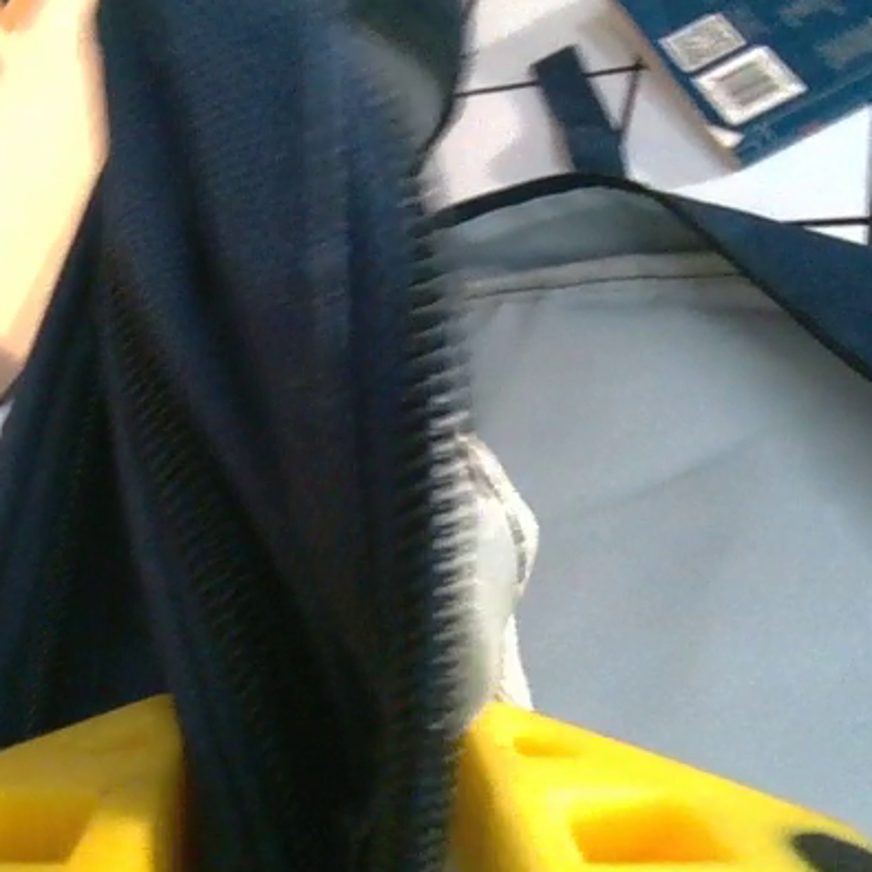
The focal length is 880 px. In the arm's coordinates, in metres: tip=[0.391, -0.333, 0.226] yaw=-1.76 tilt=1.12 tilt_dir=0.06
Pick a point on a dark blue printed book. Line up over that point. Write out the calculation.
Dark blue printed book: at (804, 3)
Going straight down, the gripper lands at: (326, 742)
Gap right in the image ≈ 0.135 m
Gap up in the image ≈ 0.334 m
Image right, in the arm's axes = (cos(yaw), sin(yaw)) = (cos(-1.76), sin(-1.76)) = (-0.188, -0.982)
Image up, in the arm's axes = (-sin(yaw), cos(yaw)) = (0.982, -0.188)
Move = gap right · image right + gap up · image up = 0.135 · (-0.188, -0.982) + 0.334 · (0.982, -0.188) = (0.303, -0.195) m
Target = tip + move = (0.391, -0.333) + (0.303, -0.195) = (0.694, -0.528) m
Distance to move = √(0.303² + (-0.195)²) = 0.360 m
Lined up already (within 0.02 m)? 0.360 ≥ 0.02, so no
